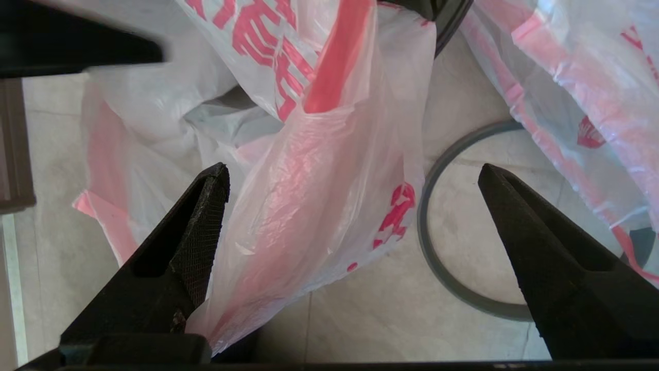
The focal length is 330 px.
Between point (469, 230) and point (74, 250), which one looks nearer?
point (469, 230)

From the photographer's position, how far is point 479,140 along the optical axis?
0.420 meters

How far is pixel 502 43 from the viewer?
339 millimetres

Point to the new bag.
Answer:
(309, 196)

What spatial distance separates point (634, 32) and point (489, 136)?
19.5 cm

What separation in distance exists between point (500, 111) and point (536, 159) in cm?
7.4

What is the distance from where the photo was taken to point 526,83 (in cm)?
34.1

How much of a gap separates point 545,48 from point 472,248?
0.904 feet

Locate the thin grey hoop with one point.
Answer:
(453,257)

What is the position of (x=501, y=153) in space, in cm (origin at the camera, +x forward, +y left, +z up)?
(41.5, -21.3, 4.4)

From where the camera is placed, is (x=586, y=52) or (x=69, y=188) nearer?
(x=586, y=52)

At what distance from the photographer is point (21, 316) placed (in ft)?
2.391

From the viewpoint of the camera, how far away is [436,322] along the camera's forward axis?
1.581ft

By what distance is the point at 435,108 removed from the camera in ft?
1.406

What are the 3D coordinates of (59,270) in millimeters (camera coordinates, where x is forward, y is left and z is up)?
(655, 543, -165)

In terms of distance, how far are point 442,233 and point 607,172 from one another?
0.209 m

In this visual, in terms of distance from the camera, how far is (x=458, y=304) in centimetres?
46.8

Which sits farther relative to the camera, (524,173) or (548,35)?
(524,173)

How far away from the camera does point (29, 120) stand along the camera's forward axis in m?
0.614
